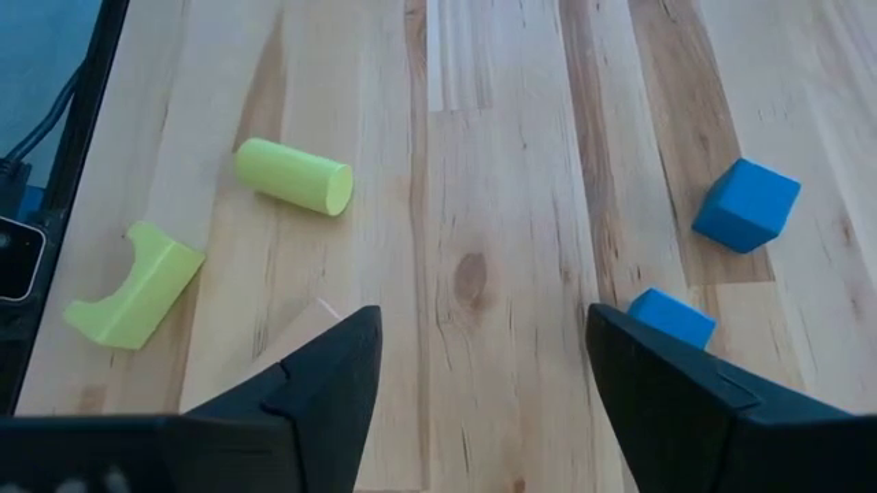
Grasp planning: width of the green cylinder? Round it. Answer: 3 cm
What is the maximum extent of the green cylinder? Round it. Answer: 7 cm
